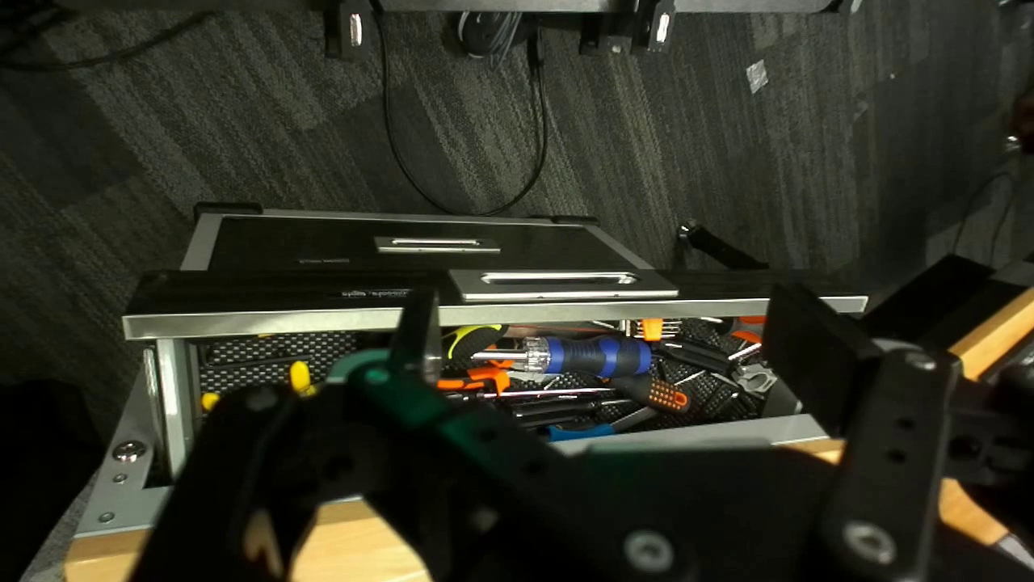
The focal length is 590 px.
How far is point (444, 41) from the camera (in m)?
1.442
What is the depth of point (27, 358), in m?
1.318
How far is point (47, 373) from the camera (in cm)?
134.0
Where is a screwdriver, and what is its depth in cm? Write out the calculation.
Pixel: (608, 356)
Endpoints: (472, 356), (650, 356)
Size in pixels = 650 - 472 = 178 px
Real size ≈ 24.1 cm
Distance = focal length × real size / size in pixels = 590 × 24.1 / 178 = 79.9 cm
